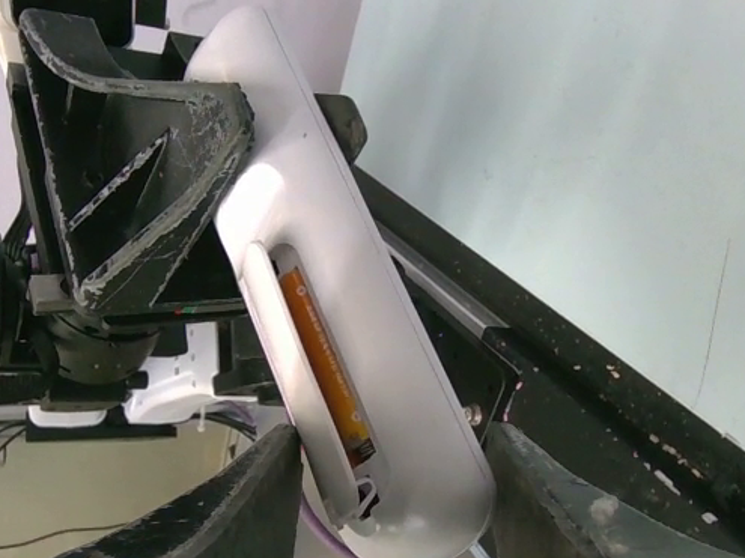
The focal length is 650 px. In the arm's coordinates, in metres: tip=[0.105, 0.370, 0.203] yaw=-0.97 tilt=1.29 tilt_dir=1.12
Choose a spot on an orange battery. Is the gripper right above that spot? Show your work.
Orange battery: pixel (318, 349)
Where the gripper would land: (394, 437)
Error right in the picture ≈ 0.000 m
Error up in the picture ≈ 0.019 m
Picture right, in the arm's axes = (cos(yaw), sin(yaw)) = (cos(-0.97), sin(-0.97)) = (0.565, -0.825)
Picture up, in the arm's axes = (-sin(yaw), cos(yaw)) = (0.825, 0.565)
Move = error right × picture right + error up × picture up = 0.000 × (0.565, -0.825) + 0.019 × (0.825, 0.565) = (0.016, 0.011) m
Goal = tip + move = (0.105, 0.370) + (0.016, 0.011) = (0.121, 0.381) m
Distance to move = √(0.016² + 0.011²) = 0.019 m
Lined up (within 0.02 m)? 0.019 < 0.02, so yes
